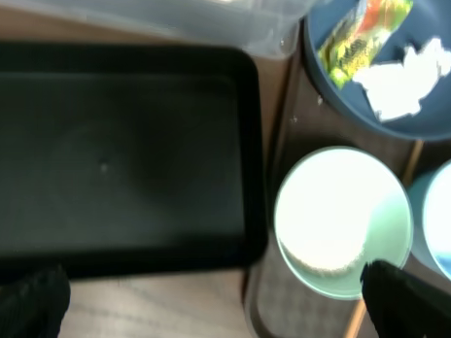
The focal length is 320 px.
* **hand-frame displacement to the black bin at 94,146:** left by 4.1 inches, down by 1.4 inches, forward by 7.5 inches
